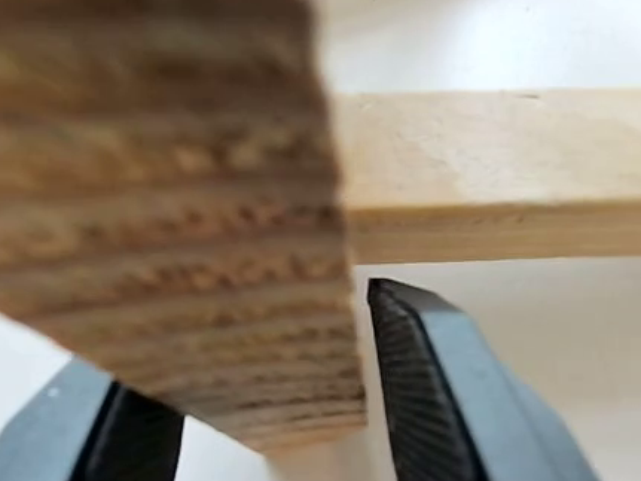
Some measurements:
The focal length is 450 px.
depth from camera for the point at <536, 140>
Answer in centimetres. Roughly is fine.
Looks like 10 centimetres.
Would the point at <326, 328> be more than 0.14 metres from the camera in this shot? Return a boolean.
false
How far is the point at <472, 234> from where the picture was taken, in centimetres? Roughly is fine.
Depth: 9 centimetres.
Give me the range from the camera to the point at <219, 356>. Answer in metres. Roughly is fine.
That's 0.06 metres.
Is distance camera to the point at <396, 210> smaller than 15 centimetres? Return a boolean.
true
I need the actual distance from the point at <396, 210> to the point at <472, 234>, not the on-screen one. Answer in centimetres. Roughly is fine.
Straight line: 2 centimetres.
